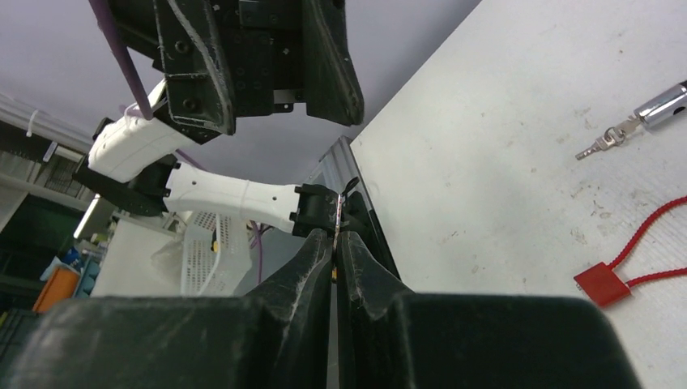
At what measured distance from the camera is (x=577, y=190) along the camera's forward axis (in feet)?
1.282

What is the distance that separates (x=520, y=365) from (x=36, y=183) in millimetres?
3407

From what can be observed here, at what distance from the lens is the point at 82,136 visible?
0.689 meters

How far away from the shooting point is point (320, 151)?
85.7 centimetres

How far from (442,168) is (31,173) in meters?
3.137

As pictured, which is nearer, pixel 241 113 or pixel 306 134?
pixel 241 113

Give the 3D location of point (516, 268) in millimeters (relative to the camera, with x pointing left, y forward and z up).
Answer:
(-205, 408, -87)

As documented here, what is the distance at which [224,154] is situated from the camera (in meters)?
0.806

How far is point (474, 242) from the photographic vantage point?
46.4 cm

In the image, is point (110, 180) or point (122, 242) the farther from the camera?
point (122, 242)

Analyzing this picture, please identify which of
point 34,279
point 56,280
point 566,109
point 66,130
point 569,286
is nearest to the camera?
point 569,286

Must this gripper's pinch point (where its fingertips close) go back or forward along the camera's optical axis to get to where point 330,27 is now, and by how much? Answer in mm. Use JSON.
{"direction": "forward", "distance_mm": 33}

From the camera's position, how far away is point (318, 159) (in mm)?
871

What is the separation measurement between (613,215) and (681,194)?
5.4 centimetres

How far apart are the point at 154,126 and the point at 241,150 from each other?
0.448 m

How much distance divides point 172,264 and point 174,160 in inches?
97.88

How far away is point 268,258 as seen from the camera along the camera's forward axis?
0.874 metres

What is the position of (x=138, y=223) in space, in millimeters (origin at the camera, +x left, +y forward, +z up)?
(1651, 2842, -239)

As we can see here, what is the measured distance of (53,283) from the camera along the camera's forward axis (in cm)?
218.5

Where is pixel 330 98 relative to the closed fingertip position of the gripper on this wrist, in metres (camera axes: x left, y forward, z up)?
(0.002, 0.030, 0.067)

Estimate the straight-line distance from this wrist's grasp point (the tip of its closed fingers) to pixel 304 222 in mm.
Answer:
393

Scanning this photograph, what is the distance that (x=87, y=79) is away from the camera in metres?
0.640

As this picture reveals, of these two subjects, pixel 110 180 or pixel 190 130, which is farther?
pixel 110 180

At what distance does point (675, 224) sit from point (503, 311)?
403 millimetres

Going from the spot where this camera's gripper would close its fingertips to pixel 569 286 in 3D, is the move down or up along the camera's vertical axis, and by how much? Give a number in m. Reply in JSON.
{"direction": "down", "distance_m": 0.077}

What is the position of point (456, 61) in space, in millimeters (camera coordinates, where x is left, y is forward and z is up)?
(-210, 636, 241)

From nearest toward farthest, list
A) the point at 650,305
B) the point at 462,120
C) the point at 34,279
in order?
the point at 650,305
the point at 462,120
the point at 34,279
